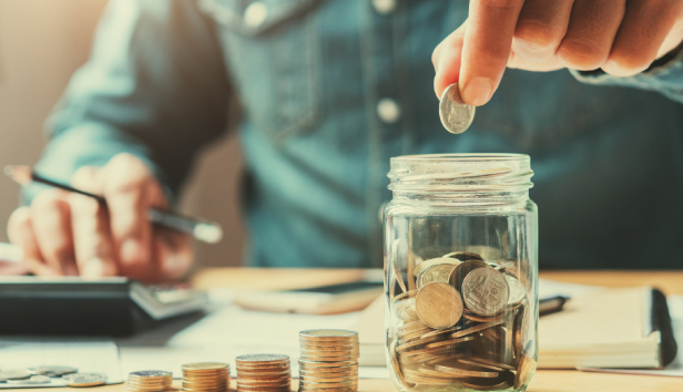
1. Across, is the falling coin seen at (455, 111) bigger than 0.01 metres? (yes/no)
yes
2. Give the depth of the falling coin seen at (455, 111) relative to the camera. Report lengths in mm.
448
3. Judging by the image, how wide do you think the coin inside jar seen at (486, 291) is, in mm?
21
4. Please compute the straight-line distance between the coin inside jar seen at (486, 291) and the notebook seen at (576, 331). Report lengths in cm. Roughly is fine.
11
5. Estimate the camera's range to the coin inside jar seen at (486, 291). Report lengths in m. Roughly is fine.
0.42
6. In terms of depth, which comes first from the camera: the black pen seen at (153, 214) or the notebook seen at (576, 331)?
notebook
